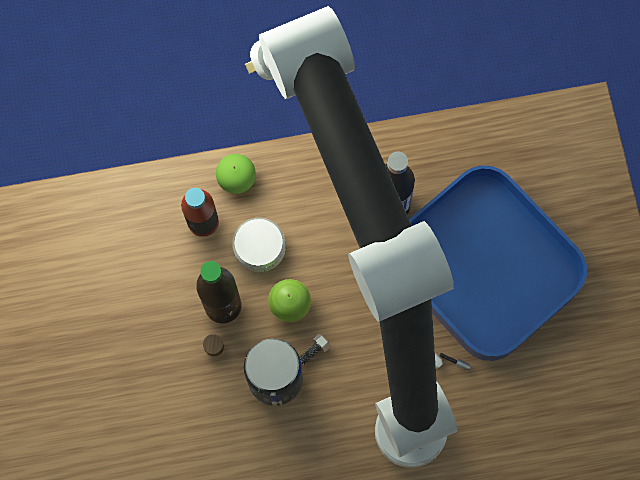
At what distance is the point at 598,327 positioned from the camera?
2.252m

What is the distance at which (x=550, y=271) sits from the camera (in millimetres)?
2274

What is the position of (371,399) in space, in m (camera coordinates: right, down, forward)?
(0.082, 0.253, 2.226)

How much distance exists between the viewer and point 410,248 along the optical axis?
1.564m

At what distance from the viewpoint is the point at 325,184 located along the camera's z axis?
232.0 centimetres

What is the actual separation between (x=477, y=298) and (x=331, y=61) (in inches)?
26.91

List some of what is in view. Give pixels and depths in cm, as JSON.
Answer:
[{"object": "bottle", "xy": [218, 293], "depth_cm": 210.3}]

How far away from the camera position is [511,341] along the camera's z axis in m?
2.245

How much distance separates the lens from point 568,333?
2.250 meters

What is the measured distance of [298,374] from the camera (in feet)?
6.974

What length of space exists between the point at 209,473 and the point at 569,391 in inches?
22.92

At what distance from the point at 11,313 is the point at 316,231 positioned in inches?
20.10

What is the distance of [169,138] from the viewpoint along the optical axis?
3.204 m

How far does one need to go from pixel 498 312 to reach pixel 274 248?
0.374m

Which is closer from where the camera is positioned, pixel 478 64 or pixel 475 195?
pixel 475 195

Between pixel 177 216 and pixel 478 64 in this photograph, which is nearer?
pixel 177 216

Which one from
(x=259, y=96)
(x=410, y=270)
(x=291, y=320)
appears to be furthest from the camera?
(x=259, y=96)

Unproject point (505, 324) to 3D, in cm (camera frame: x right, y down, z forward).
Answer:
(29.7, 13.5, 225.2)
